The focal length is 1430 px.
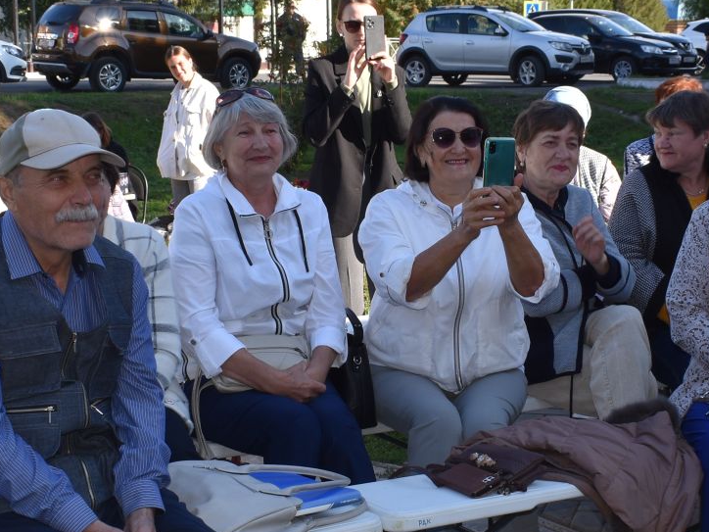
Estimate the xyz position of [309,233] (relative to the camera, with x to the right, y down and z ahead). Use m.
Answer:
(-0.15, -0.11, 4.80)

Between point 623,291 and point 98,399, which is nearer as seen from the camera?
point 98,399

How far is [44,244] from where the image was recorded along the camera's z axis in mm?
3464

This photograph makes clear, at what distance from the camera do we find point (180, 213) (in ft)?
15.4

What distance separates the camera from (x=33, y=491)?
3290mm

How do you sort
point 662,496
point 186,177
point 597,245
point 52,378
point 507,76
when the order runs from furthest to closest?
point 507,76, point 186,177, point 597,245, point 662,496, point 52,378

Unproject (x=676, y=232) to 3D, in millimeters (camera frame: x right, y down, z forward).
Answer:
(1246, -129, 5515)

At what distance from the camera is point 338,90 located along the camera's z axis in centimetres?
768

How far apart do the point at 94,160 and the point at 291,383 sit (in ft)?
4.07

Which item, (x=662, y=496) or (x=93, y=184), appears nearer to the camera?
(x=93, y=184)

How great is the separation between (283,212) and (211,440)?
80 centimetres

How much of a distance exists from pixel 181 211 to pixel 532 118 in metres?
1.36

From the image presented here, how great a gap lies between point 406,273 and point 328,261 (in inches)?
12.7

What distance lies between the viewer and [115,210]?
6.79 meters

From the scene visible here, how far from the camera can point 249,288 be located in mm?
4646

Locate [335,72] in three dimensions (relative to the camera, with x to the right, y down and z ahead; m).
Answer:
(-0.10, -1.02, 7.68)

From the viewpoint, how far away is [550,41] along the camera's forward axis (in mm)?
25804

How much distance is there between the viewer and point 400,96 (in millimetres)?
7725

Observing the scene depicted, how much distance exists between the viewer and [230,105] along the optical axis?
4.83 metres

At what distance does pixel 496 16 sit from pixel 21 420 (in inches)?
944

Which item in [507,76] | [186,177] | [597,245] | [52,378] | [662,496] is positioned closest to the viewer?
[52,378]

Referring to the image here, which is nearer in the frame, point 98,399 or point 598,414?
point 98,399

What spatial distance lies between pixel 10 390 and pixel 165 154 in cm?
786
